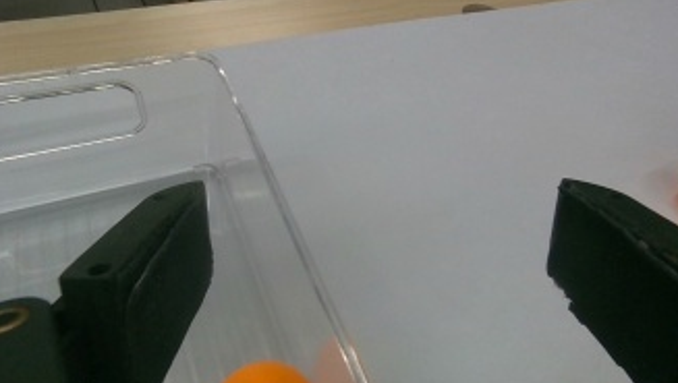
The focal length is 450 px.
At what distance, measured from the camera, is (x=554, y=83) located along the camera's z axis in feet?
1.200

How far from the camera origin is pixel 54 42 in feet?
1.110

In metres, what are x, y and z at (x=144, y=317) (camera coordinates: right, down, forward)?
(-0.030, 0.019, 0.069)

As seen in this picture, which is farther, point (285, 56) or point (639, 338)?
point (285, 56)

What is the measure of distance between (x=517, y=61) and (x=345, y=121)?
178 mm

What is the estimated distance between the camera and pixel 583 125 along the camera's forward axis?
1.103ft

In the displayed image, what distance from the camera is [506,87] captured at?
1.153ft

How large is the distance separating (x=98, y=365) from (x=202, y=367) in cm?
14.0

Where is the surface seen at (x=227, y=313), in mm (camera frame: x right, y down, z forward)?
(-52, 57, 209)

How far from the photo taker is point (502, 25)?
0.411m

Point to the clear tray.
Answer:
(239,125)

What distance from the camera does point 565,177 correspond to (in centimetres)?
29.9

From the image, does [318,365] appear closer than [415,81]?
Yes

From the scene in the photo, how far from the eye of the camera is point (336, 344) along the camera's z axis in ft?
0.429

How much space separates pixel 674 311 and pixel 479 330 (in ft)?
0.544

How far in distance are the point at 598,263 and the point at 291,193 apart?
19.0 cm

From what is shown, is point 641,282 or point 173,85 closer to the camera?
point 641,282

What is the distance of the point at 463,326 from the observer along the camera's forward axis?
223 mm
